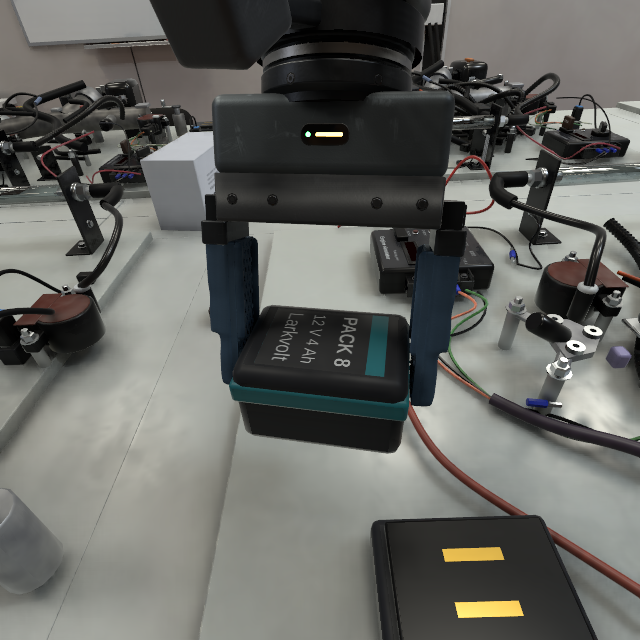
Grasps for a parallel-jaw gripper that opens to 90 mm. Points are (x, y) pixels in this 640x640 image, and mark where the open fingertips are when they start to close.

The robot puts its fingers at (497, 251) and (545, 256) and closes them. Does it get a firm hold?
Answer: Yes

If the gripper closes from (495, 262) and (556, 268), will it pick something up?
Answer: Yes

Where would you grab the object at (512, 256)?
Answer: [[502, 248], [544, 277]]

